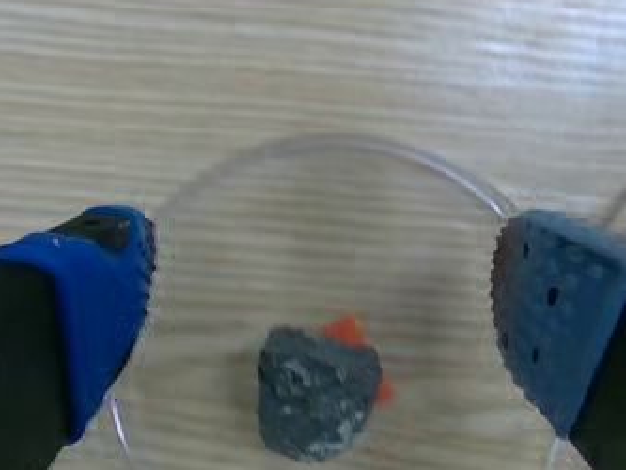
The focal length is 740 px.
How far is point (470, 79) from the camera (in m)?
0.150
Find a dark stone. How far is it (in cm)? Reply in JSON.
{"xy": [320, 382], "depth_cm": 13.0}
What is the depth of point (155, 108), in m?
0.156
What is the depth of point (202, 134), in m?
0.155
